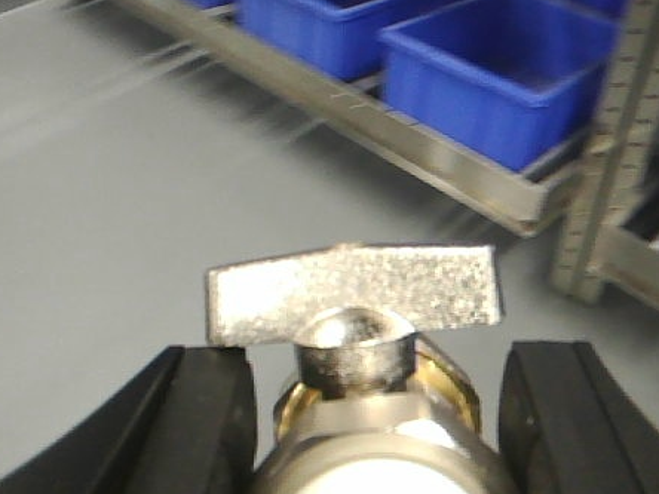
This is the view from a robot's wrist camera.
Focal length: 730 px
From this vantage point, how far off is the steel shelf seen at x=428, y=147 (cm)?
134.7
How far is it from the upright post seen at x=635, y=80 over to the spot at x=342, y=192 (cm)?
76.8
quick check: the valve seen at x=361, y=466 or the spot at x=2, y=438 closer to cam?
valve seen at x=361, y=466
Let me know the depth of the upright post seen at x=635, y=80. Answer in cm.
113.7
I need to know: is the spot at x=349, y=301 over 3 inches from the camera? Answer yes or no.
Yes.
